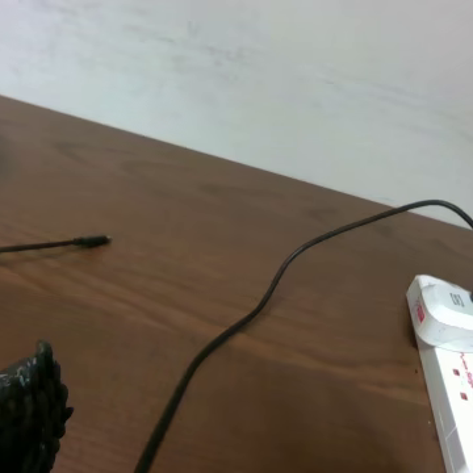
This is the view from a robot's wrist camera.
**Question:** If the hand keeps moving straight where it points, how far until the fingertips are level with the strip at (448, 355) (inches)?
**Answer:** In the gripper's forward direction, the gap from the tips to the strip at (448, 355) measures 7.7 inches.

**Question:** The gripper must shift which way to line up with the strip at (448, 355), left or right?
**Answer:** The lateral correction needed for the strip at (448, 355) is to the right.

